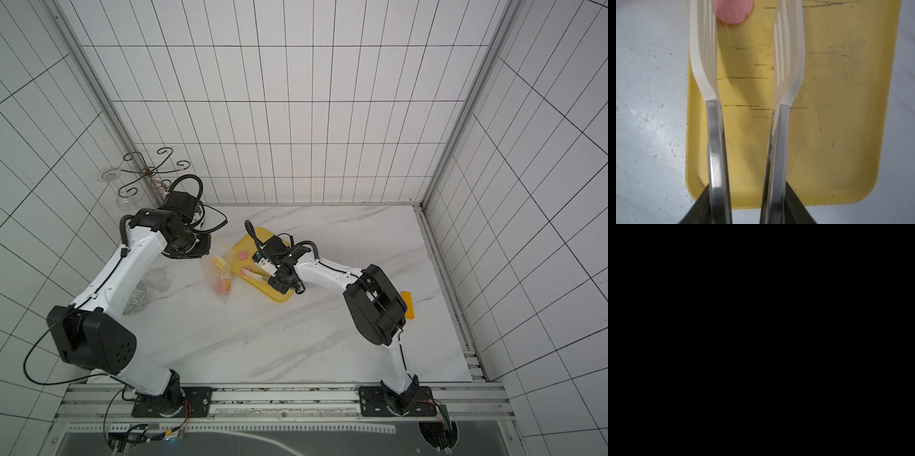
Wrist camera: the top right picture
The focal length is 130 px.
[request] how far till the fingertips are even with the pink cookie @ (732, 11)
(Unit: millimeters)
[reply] ~88 mm
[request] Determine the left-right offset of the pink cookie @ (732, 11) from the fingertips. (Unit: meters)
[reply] left: 0.016 m
